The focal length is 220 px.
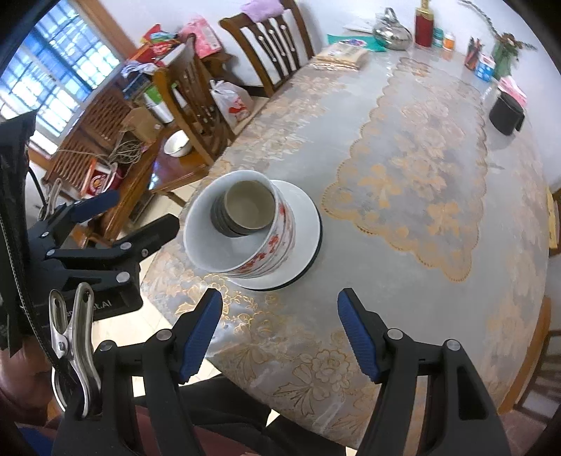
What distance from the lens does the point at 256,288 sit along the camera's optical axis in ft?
0.978

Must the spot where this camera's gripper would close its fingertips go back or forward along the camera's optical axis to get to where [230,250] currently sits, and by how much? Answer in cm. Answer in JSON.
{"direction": "forward", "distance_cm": 12.2}

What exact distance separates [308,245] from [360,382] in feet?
0.757

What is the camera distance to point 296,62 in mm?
851

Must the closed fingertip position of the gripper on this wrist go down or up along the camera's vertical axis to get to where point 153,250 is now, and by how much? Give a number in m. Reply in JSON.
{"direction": "up", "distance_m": 0.027}

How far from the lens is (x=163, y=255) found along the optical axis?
1.370 ft

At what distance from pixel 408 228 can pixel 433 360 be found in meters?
0.299

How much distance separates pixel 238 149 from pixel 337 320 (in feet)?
1.313

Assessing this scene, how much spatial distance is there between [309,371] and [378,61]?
2.687 feet

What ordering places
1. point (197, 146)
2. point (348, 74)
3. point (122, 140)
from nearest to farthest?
point (348, 74), point (197, 146), point (122, 140)

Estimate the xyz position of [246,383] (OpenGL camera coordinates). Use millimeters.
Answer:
(-59, -247, -299)

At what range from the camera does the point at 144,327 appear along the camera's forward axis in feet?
4.081

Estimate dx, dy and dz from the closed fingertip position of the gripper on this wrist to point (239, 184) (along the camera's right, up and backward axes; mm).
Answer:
(-48, 94, -105)

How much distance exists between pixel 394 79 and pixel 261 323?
68.1 centimetres

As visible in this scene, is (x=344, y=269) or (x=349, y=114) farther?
(x=349, y=114)

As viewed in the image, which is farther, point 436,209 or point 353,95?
point 353,95

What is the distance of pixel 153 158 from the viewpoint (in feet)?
4.078

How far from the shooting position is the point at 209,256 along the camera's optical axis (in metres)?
0.240

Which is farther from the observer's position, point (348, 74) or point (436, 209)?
point (348, 74)

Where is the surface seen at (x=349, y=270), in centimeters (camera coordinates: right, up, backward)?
(10.4, -5.3, -31.9)

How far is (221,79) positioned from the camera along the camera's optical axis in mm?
1264

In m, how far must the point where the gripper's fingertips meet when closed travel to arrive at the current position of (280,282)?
0.163

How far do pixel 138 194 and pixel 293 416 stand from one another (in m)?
1.559

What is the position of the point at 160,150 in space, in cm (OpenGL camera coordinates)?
(-70.6, 49.6, -104.6)

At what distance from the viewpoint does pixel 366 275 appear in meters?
0.309

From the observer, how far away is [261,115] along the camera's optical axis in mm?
474

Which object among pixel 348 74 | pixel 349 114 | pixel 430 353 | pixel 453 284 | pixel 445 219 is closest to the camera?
pixel 430 353
